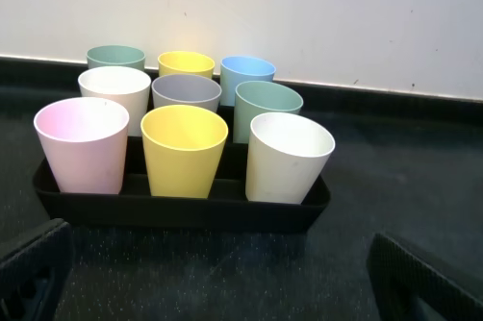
- Which direction, left or right, must x grow across the image so that the yellow cup at (x=184, y=129) gets a smaller x than the pale green cup at (x=265, y=96)?
[A] right
[B] left
- A
- To push the pale green cup at (x=265, y=96) away from the yellow cup at (x=184, y=129), should I put my hand on the right or left side of the pale green cup at (x=265, y=96), as seen from the camera?
[A] left
[B] right
- A
